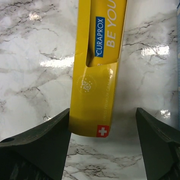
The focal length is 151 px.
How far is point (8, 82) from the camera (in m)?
0.172
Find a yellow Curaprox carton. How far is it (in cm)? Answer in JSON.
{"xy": [96, 76], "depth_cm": 11.5}
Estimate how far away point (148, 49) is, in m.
0.144
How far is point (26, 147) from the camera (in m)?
0.067
